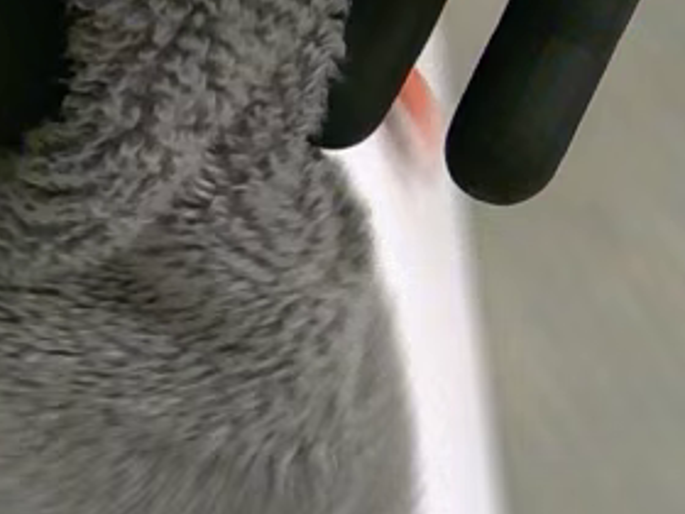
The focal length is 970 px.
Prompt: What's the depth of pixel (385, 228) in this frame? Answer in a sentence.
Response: Relative to the camera, pixel (385, 228) sits at a depth of 0.560 meters.

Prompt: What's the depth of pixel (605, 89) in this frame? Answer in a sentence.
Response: Relative to the camera, pixel (605, 89) sits at a depth of 0.762 meters.

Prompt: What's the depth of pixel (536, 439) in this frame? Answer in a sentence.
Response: Relative to the camera, pixel (536, 439) sits at a depth of 0.677 meters.

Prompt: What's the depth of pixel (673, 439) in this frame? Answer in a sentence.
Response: Relative to the camera, pixel (673, 439) sits at a depth of 0.644 meters.

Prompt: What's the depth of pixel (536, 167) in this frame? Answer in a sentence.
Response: Relative to the camera, pixel (536, 167) sits at a depth of 0.139 meters.

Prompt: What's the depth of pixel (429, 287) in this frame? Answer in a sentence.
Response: Relative to the camera, pixel (429, 287) sits at a depth of 0.621 meters.

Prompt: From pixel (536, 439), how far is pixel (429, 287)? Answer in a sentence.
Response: The distance separating pixel (536, 439) and pixel (429, 287) is roughly 0.138 meters.

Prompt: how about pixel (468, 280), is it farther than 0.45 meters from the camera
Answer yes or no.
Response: Yes

